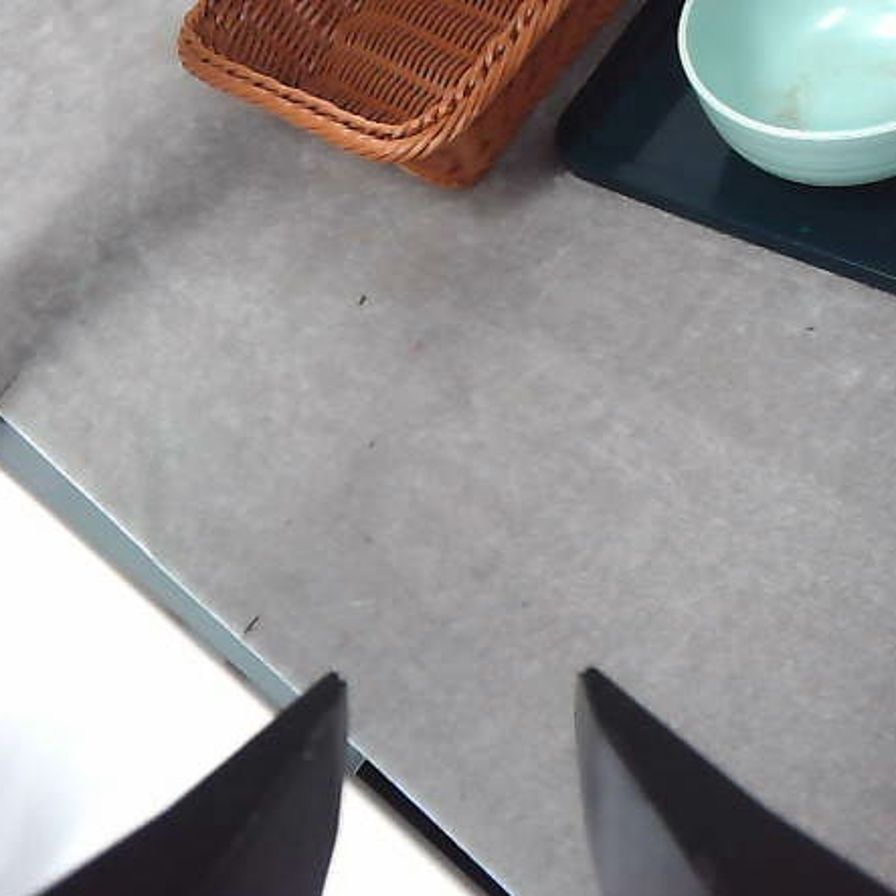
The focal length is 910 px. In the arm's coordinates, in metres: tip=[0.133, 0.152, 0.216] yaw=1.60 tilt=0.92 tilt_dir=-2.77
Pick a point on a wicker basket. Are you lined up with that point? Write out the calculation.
Wicker basket: at (425, 85)
Spot straight below the gripper: (709, 848)
Gap right in the image ≈ -0.092 m
Gap up in the image ≈ 0.351 m
Image right, in the arm's axes = (cos(yaw), sin(yaw)) = (cos(1.60), sin(1.60)) = (-0.029, 1.000)
Image up, in the arm's axes = (-sin(yaw), cos(yaw)) = (-1.000, -0.029)
Move = gap right × image right + gap up × image up = -0.092 × (-0.029, 1.000) + 0.351 × (-1.000, -0.029) = (-0.348, -0.102) m
Target = tip + move = (0.133, 0.152) + (-0.348, -0.102) = (-0.215, 0.050) m
Length of the move = √((-0.348)² + (-0.102)²) = 0.363 m
Lined up (within 0.02 m)? 0.363 ≥ 0.02, so no
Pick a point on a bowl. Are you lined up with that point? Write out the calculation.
Bowl: at (830, 92)
Spot straight below the gripper: (709, 848)
Gap right in the image ≈ 0.083 m
Gap up in the image ≈ 0.284 m
Image right, in the arm's axes = (cos(yaw), sin(yaw)) = (cos(1.60), sin(1.60)) = (-0.029, 1.000)
Image up, in the arm's axes = (-sin(yaw), cos(yaw)) = (-1.000, -0.029)
Move = gap right × image right + gap up × image up = 0.083 × (-0.029, 1.000) + 0.284 × (-1.000, -0.029) = (-0.286, 0.075) m
Target = tip + move = (0.133, 0.152) + (-0.286, 0.075) = (-0.153, 0.227) m
Length of the move = √((-0.286)² + 0.075²) = 0.296 m
Lined up (within 0.02 m)? 0.296 ≥ 0.02, so no
